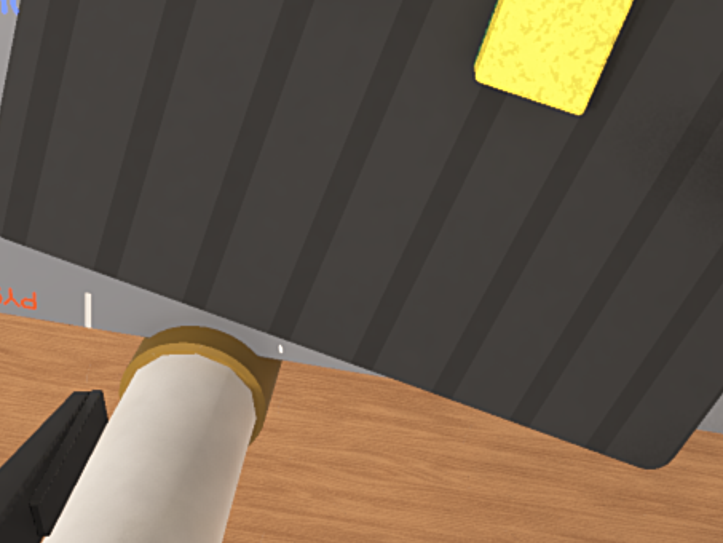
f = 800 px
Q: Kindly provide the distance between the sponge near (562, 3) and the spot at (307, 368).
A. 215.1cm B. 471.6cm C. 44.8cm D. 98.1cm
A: D
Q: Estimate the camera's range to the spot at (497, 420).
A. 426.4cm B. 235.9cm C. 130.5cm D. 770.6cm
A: C
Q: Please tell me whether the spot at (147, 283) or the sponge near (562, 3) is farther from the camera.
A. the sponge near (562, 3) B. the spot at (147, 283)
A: B
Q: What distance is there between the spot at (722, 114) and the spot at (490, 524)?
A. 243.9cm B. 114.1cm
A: B
